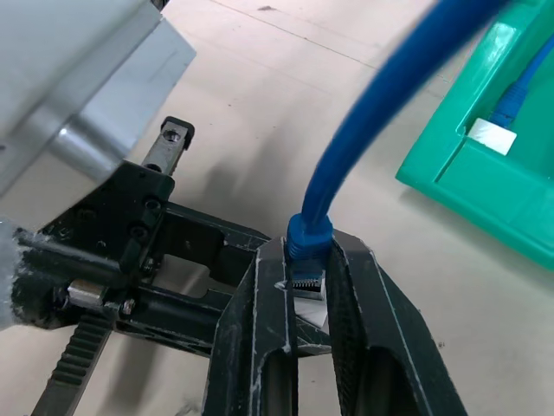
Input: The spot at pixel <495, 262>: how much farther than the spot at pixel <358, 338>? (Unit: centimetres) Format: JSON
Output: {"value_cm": 8.4}
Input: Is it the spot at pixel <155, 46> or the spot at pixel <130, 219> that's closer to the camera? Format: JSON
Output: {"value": "spot at pixel <155, 46>"}
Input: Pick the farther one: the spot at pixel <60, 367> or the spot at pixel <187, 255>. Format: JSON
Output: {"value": "spot at pixel <187, 255>"}
